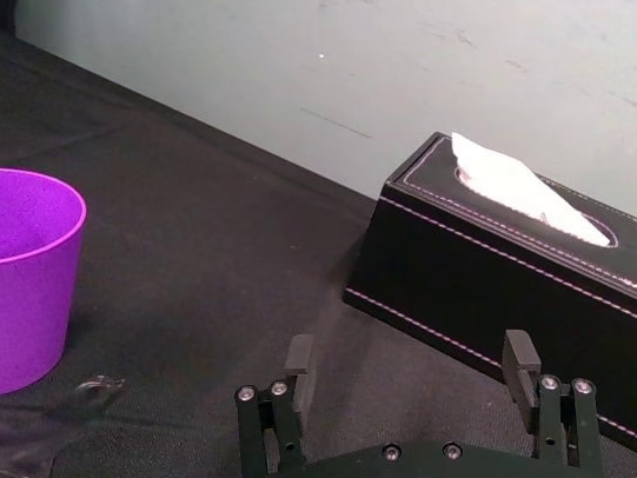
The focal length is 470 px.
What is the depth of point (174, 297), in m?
0.271
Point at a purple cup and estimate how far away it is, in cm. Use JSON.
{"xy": [33, 276], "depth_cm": 16.9}
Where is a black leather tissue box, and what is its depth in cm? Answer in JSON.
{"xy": [530, 278], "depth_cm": 25.9}
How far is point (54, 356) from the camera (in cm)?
20.8
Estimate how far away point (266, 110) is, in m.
0.748
